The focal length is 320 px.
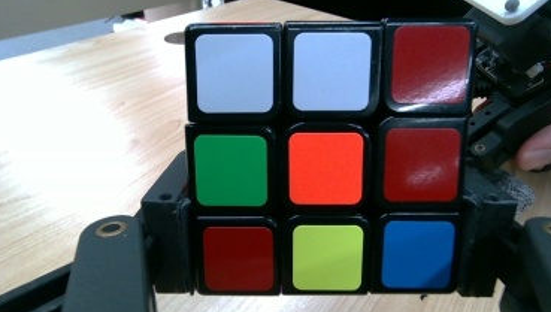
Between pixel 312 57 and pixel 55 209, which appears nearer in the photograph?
pixel 312 57

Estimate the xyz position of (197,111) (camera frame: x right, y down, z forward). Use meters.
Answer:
(-0.018, -0.010, 0.075)

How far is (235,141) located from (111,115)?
25.7 cm

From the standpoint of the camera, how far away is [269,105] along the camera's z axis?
7.3 cm

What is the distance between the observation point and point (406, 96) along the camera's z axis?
71 millimetres

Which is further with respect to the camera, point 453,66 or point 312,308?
point 312,308

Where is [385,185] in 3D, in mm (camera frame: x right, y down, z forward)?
(26, 7, 75)

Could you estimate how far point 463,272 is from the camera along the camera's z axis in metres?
0.077

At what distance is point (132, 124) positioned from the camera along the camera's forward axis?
0.280 m

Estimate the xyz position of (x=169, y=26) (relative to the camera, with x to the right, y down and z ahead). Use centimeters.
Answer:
(-15.7, -19.2, 47.9)

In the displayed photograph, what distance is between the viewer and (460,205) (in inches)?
2.91

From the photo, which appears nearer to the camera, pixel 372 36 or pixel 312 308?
pixel 372 36

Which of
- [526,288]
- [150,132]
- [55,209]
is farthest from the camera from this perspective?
[150,132]

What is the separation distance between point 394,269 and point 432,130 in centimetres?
3.4

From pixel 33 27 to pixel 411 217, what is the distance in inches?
64.30

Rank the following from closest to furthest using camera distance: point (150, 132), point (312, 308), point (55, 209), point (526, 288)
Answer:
1. point (526, 288)
2. point (312, 308)
3. point (55, 209)
4. point (150, 132)

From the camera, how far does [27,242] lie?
0.608ft

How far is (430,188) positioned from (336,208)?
22mm

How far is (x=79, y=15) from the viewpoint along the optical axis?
1.386 metres

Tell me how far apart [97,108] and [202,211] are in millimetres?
270

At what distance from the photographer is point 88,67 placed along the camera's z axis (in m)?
0.361

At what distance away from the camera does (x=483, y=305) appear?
16.8 cm

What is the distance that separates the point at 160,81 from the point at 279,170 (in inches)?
12.03
